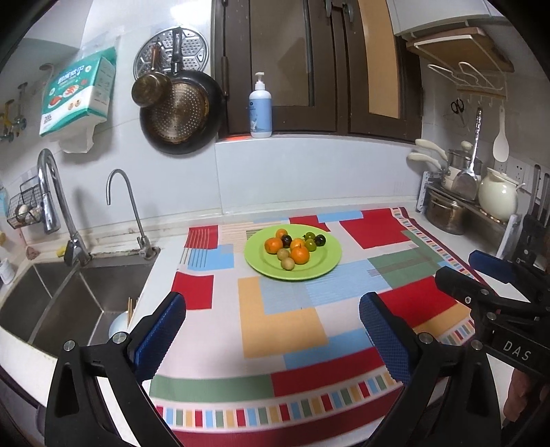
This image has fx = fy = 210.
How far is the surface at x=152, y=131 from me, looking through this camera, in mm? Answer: The depth is 417 millimetres.
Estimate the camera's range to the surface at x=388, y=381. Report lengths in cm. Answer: About 20.3 centimetres.
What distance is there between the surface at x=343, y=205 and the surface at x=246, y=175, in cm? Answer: They're about 31.1 centimetres apart.
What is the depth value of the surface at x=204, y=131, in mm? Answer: Looks like 450 millimetres.
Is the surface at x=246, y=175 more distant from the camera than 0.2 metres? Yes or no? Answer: yes
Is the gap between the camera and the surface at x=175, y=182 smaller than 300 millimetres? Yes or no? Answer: no
